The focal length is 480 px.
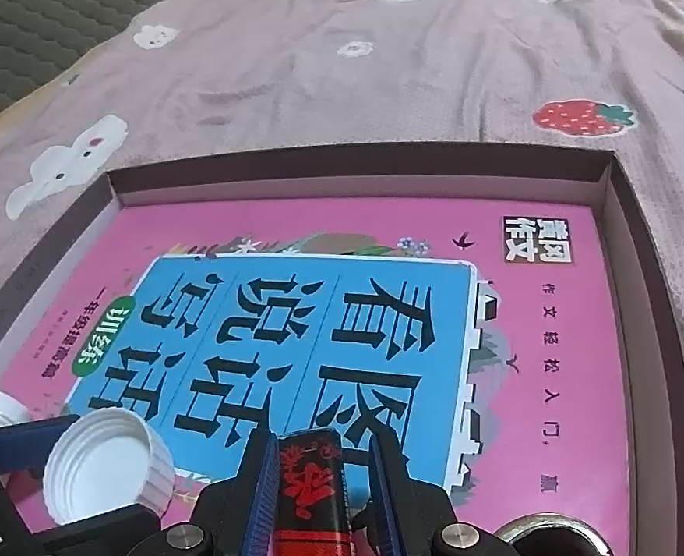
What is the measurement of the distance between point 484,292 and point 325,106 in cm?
22.8

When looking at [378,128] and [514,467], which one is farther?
[378,128]

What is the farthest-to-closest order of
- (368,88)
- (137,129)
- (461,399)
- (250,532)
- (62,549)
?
(137,129)
(368,88)
(461,399)
(62,549)
(250,532)

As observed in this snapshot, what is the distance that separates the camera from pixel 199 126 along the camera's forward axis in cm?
38.9

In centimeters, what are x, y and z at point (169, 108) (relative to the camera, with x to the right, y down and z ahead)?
(-16.5, -16.8, 42.7)

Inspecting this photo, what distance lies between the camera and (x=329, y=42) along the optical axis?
458 millimetres

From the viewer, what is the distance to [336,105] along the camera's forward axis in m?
0.353

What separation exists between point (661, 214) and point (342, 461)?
0.200m

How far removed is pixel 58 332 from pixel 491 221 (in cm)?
22.9

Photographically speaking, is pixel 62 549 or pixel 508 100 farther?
pixel 508 100

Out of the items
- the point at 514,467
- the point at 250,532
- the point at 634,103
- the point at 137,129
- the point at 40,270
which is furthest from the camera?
the point at 137,129

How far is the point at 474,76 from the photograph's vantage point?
0.347m

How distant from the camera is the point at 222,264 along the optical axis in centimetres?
23.6

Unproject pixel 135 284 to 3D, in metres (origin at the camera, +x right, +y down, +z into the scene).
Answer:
(-0.110, 0.002, 0.241)

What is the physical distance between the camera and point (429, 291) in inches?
7.77

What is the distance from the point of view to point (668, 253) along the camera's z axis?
0.188m

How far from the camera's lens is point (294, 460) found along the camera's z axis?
0.141 m

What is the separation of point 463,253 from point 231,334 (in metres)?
0.107

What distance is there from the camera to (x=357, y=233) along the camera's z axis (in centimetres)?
23.4

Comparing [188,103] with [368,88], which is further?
[188,103]

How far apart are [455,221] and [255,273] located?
98 mm

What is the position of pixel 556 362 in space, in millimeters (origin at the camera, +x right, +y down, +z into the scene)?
(78, 29, 160)

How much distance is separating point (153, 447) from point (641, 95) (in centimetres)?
37.9
